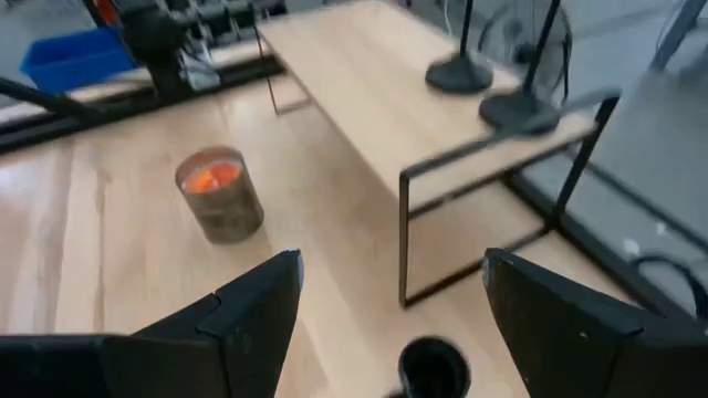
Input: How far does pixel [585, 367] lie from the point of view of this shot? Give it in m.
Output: 0.064 meters.
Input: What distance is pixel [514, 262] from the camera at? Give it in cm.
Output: 9.0 centimeters.
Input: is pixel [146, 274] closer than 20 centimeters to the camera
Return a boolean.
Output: False
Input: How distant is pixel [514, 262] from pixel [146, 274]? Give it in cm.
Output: 43.2 centimeters.
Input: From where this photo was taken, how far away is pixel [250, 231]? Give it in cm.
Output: 43.4 centimeters.
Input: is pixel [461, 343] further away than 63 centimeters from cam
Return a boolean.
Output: False
